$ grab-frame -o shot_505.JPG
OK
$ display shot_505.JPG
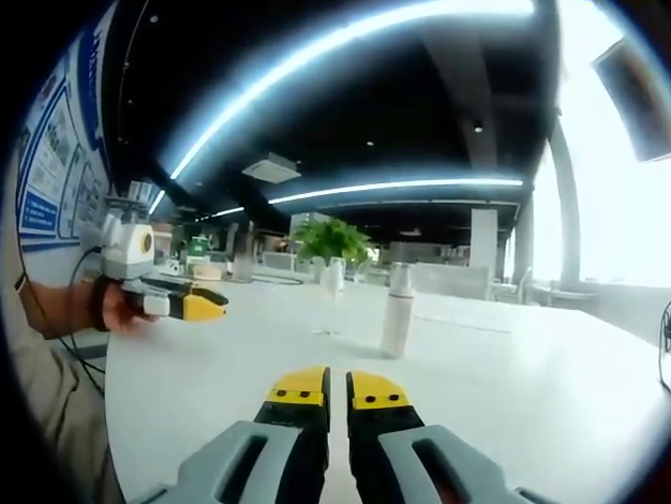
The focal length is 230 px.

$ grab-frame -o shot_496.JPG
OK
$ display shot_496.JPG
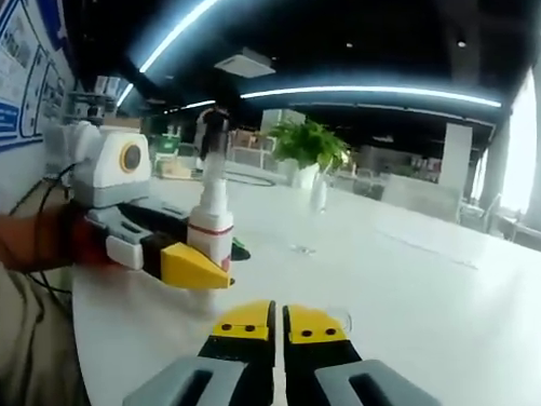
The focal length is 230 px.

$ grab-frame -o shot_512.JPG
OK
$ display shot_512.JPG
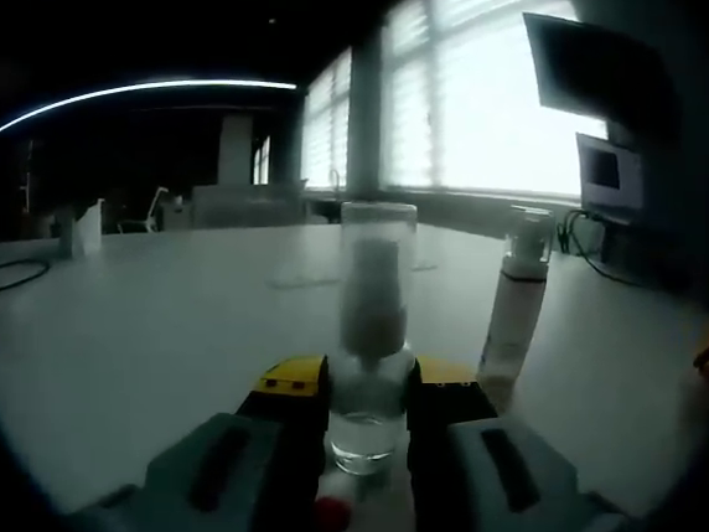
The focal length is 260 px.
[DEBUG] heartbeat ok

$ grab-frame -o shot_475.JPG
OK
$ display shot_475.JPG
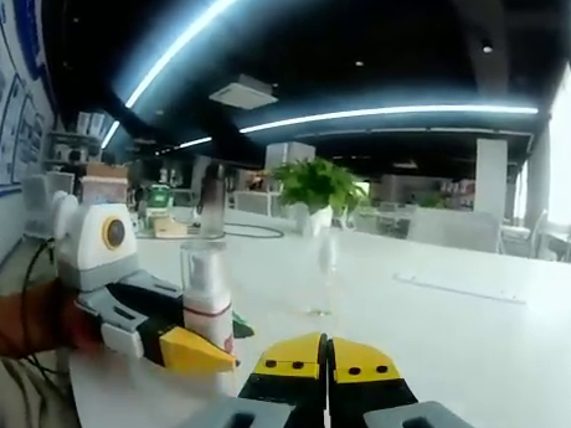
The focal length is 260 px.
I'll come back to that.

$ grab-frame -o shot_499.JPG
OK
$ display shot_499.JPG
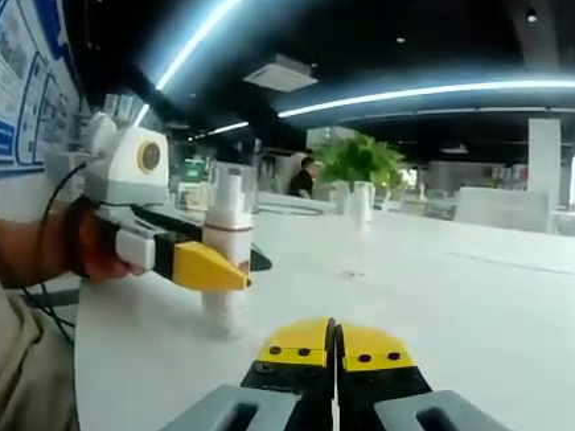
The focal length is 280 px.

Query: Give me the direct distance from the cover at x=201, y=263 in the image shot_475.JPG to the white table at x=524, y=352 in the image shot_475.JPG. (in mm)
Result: The cover at x=201, y=263 in the image shot_475.JPG and the white table at x=524, y=352 in the image shot_475.JPG sit about 348 mm from each other.
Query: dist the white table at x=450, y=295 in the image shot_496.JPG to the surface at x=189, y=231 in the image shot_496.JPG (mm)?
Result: The estimated distance from the surface at x=189, y=231 in the image shot_496.JPG to the white table at x=450, y=295 in the image shot_496.JPG is 341 mm.
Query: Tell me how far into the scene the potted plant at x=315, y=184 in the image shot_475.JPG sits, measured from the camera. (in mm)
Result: The range from the camera to the potted plant at x=315, y=184 in the image shot_475.JPG is 953 mm.
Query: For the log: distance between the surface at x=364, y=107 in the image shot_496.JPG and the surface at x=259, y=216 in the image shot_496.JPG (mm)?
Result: From the surface at x=364, y=107 in the image shot_496.JPG to the surface at x=259, y=216 in the image shot_496.JPG it is 5191 mm.
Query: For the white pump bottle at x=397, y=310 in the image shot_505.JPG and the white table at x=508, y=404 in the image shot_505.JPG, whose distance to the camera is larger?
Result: From the camera's viewpoint, the farther of the white pump bottle at x=397, y=310 in the image shot_505.JPG and the white table at x=508, y=404 in the image shot_505.JPG is the white pump bottle.
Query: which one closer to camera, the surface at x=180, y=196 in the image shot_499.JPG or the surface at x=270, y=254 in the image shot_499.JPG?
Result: Between the surface at x=180, y=196 in the image shot_499.JPG and the surface at x=270, y=254 in the image shot_499.JPG, the one that comes first in depth is the surface at x=270, y=254 in the image shot_499.JPG.
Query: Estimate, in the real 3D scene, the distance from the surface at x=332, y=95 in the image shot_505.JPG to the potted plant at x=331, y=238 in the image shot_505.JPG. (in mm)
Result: As the crow flies, the surface at x=332, y=95 in the image shot_505.JPG to the potted plant at x=331, y=238 in the image shot_505.JPG is 2172 mm.
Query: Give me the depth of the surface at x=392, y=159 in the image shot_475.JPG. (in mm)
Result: The estimated depth of the surface at x=392, y=159 in the image shot_475.JPG from the camera is 5096 mm.
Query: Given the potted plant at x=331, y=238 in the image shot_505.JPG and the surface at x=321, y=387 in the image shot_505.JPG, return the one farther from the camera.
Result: Comparing how far the potted plant at x=331, y=238 in the image shot_505.JPG and the surface at x=321, y=387 in the image shot_505.JPG are from the camera, the farther is the potted plant at x=331, y=238 in the image shot_505.JPG.
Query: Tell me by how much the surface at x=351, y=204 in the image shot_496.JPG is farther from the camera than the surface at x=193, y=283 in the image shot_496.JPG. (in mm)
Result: Seen from the camera, the surface at x=351, y=204 in the image shot_496.JPG lies further off than the surface at x=193, y=283 in the image shot_496.JPG by about 739 mm.
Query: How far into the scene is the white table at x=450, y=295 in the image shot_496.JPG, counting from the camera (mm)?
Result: The white table at x=450, y=295 in the image shot_496.JPG sits 233 mm from the camera.
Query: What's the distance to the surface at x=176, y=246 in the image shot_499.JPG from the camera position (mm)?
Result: The camera sees the surface at x=176, y=246 in the image shot_499.JPG at a depth of 163 mm.
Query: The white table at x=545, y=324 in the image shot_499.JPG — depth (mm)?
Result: The estimated depth of the white table at x=545, y=324 in the image shot_499.JPG from the camera is 164 mm.
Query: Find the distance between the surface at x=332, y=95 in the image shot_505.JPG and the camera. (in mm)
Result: As far as I can tell, the surface at x=332, y=95 in the image shot_505.JPG is 2222 mm from the camera.
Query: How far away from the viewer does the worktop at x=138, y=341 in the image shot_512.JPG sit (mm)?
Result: The distance from the camera to the worktop at x=138, y=341 in the image shot_512.JPG is 175 mm.
